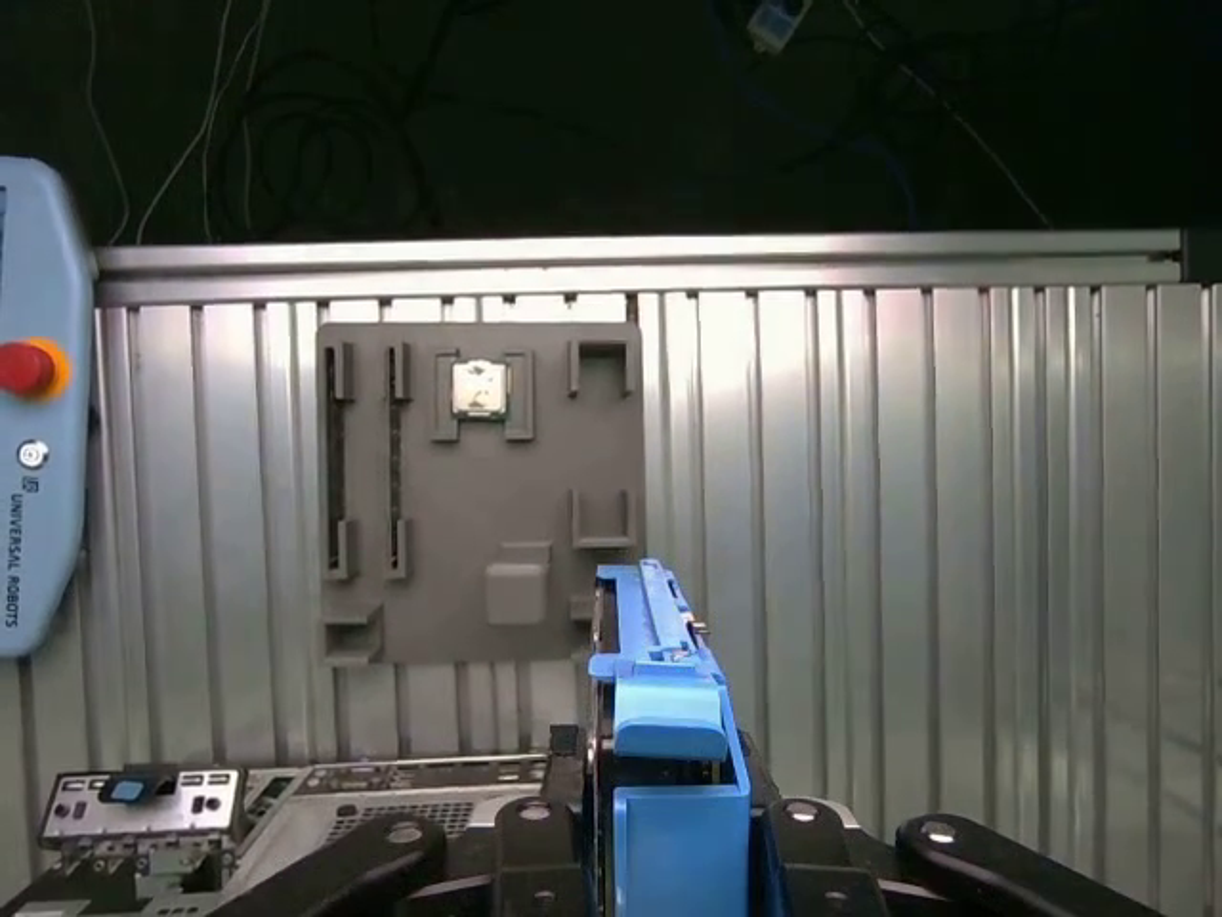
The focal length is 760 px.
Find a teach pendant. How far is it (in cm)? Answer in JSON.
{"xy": [27, 476], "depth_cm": 44.3}
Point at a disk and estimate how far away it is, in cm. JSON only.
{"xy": [657, 669], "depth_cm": 13.5}
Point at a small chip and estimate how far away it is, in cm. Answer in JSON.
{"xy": [476, 390], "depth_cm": 47.2}
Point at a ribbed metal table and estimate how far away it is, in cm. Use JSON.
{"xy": [917, 514], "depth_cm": 51.3}
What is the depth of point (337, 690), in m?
0.495
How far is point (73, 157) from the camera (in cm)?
129.3
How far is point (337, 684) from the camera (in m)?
0.495
